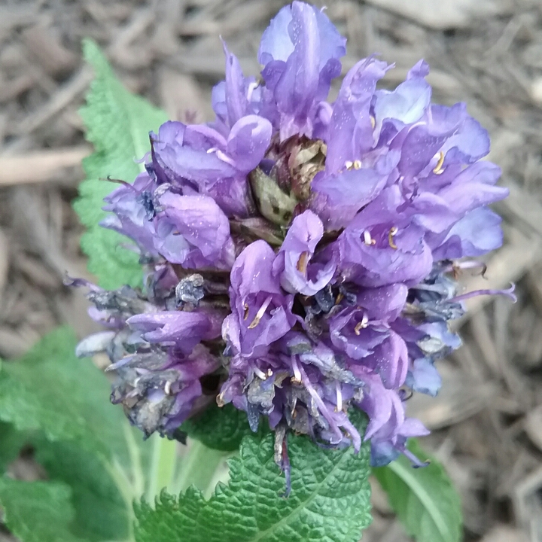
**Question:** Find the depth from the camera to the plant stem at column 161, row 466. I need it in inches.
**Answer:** roughly 5.7 inches

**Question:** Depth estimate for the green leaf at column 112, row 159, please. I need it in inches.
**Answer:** roughly 5.9 inches

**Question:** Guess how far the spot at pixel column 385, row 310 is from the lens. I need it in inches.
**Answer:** roughly 4.4 inches

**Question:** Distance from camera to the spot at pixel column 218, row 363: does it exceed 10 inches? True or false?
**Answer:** false

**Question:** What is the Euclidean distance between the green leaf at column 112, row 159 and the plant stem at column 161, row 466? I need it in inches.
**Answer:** roughly 1.8 inches

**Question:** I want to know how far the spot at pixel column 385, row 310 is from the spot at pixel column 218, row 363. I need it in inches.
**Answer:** roughly 0.9 inches

